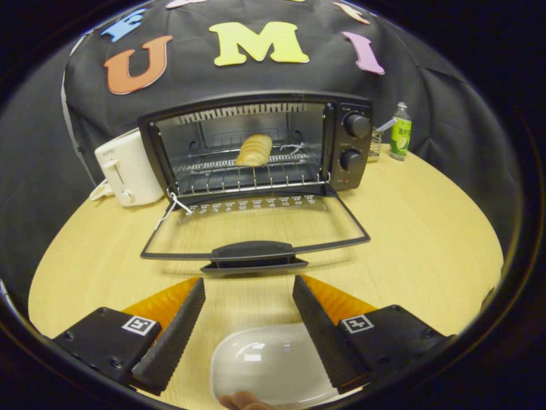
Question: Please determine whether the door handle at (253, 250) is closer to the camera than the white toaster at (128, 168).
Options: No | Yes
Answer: Yes

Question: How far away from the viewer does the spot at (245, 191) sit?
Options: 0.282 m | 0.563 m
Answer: 0.282 m

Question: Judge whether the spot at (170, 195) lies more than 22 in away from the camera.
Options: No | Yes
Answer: No

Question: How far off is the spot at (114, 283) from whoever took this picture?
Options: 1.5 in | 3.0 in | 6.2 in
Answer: 6.2 in

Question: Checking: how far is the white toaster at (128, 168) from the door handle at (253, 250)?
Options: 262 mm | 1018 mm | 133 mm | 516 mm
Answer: 262 mm

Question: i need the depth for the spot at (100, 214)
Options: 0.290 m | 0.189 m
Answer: 0.290 m

